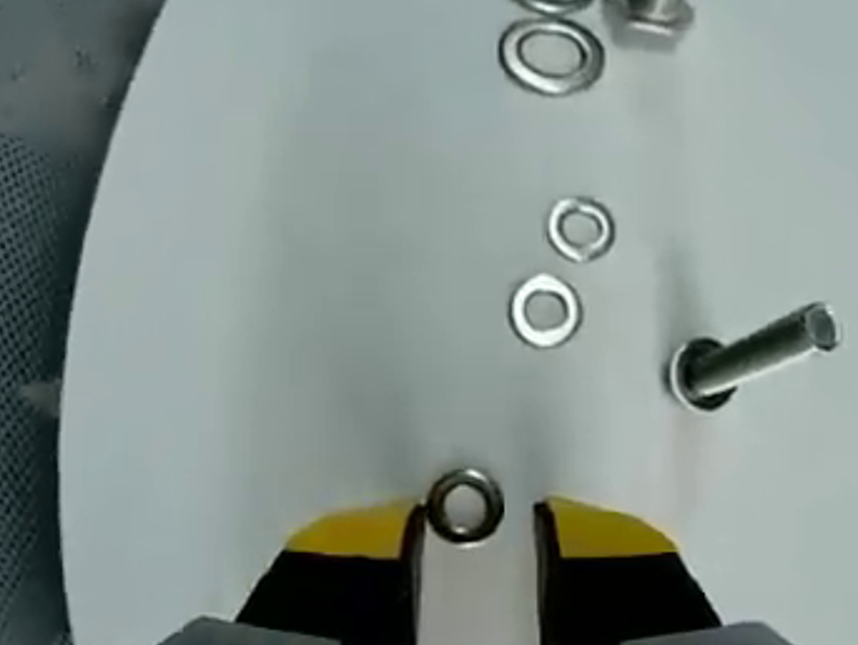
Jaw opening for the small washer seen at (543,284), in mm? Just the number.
19
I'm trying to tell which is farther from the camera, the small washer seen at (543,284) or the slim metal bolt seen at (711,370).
small washer
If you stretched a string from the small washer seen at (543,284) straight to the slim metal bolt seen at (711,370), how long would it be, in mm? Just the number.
51
